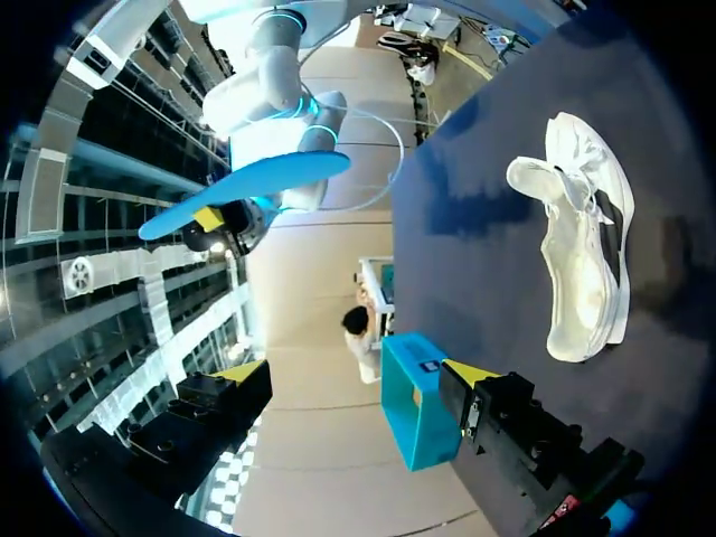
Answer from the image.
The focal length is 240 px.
Determine the distance from the insole located at (245, 190) to the spot at (191, 157).
It's about 642 cm.
I want to know how far the insole located at (245, 190) is from the camera.
21 cm, roughly.
camera to the spot at (452, 313) distance pls
Depth: 58 cm.
From the camera, how far is the spot at (317, 469)?
About 147 cm from the camera.
Of the spot at (469, 220) and the spot at (289, 358), which sits deeper in the scene?
The spot at (289, 358), by depth.
distance camera the spot at (233, 115)
31 cm, roughly.
how far away is the spot at (191, 157) from the camera in this shot
About 434 cm.
is the spot at (436, 451) closer than 100 cm to the camera
Answer yes or no.
Yes.
